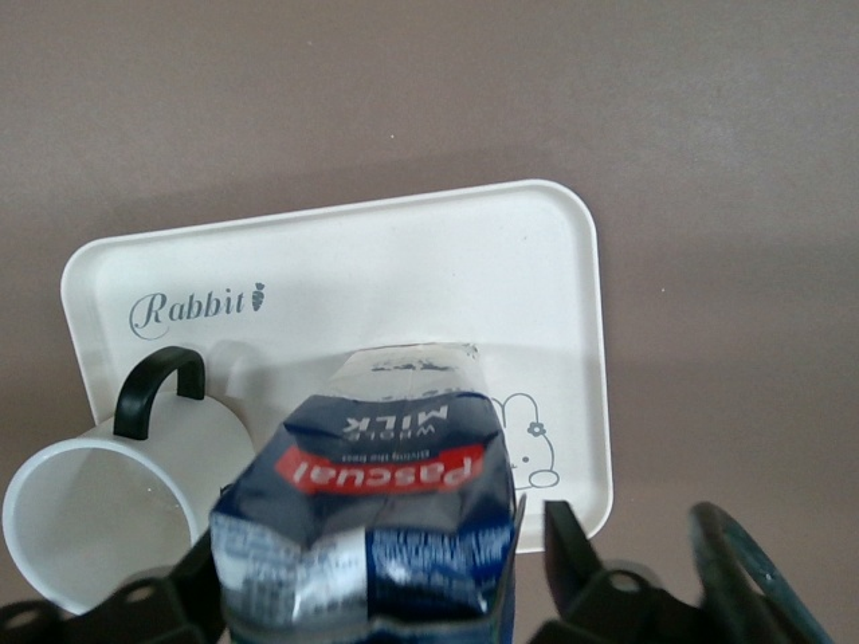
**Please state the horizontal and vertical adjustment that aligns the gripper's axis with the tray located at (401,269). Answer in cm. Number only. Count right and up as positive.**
(-0.5, 7.5)

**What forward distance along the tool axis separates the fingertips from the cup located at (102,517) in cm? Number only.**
11.8

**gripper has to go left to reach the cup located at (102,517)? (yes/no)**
yes

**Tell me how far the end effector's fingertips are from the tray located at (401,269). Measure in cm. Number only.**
15.9

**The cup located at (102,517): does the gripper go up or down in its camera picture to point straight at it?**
down

